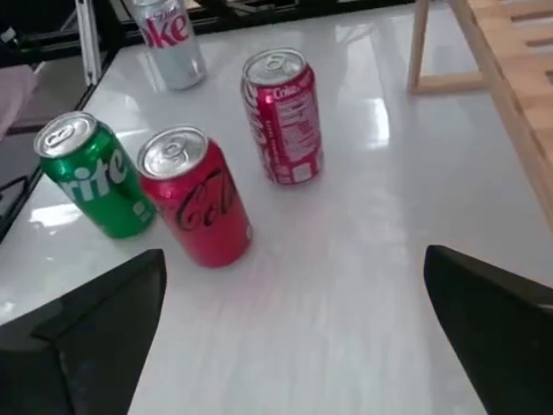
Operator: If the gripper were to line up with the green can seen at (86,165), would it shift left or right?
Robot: Left, no doubt.
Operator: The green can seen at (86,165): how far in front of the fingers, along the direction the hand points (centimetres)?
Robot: 20.3 cm in the pointing direction.
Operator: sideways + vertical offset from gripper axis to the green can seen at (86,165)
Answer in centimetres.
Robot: To line the gripper up with the green can seen at (86,165) in its own frame, it should move 15.4 cm to the left and 2.1 cm down.
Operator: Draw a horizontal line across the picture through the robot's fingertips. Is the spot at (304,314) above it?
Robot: No.
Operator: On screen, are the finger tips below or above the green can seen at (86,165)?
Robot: The finger tips appear below the green can seen at (86,165) in the photo.
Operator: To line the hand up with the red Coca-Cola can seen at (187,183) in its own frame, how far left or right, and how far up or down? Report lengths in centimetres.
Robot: Move 6.1 cm to the left and 2.1 cm down.
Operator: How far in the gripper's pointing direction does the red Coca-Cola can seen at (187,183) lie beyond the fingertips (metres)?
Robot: I'd say 0.151 m.
